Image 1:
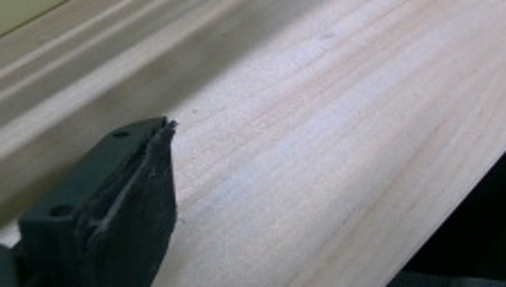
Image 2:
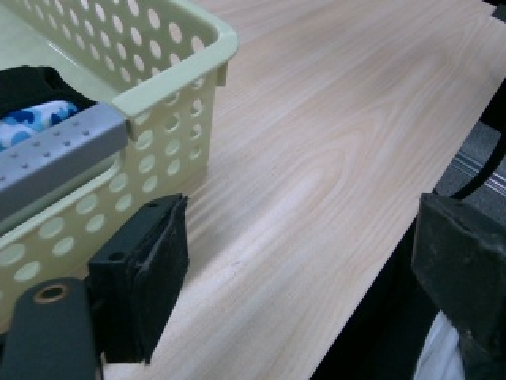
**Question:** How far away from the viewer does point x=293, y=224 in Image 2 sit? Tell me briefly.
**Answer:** I'd estimate 19.1 cm.

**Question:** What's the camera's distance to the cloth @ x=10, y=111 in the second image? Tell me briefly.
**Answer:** 15.4 cm, roughly.

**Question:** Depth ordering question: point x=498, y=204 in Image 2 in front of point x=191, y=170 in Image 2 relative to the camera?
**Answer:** no

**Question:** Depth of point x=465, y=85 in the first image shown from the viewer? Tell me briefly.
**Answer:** Approximately 14.1 cm.

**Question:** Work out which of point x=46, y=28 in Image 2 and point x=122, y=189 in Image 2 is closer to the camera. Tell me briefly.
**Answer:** Point x=122, y=189 in Image 2 is nearer.

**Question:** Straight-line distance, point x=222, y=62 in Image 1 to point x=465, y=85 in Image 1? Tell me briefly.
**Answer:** Roughly 7.2 cm in a straight line.

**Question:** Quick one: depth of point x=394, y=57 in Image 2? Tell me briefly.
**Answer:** Its depth is about 31.5 cm.

